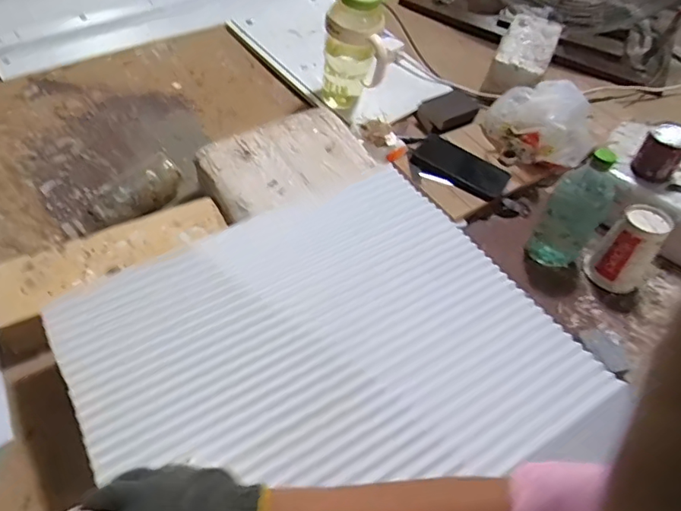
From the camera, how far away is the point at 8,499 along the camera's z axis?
589 millimetres

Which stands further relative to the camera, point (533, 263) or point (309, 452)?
point (533, 263)

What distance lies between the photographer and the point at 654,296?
87.0cm

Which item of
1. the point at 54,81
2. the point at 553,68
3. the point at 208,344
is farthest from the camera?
the point at 553,68

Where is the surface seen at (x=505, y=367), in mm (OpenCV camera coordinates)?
(196, 134, 652)

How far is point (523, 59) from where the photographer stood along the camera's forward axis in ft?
3.547

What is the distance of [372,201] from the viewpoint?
2.631 feet

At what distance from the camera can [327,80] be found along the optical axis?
104.3cm

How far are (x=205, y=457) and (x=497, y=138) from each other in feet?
2.542

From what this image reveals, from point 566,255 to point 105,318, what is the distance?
2.295 ft

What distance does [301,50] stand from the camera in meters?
1.138

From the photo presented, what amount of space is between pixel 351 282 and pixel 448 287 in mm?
127

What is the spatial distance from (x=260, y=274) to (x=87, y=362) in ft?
0.805

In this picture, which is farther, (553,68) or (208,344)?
(553,68)

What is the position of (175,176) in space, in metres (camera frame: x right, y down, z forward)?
(-0.277, -0.132, 0.867)

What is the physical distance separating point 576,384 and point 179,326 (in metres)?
0.486

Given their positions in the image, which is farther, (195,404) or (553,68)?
(553,68)

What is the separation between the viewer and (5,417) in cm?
64.5

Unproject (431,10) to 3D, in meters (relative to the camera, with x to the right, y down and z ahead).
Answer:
(0.215, -0.588, 1.294)

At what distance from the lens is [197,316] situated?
2.235 ft

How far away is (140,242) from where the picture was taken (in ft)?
2.473

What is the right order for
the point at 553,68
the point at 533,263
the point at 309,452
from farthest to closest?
1. the point at 553,68
2. the point at 533,263
3. the point at 309,452

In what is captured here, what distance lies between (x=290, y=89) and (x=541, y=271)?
0.605 m
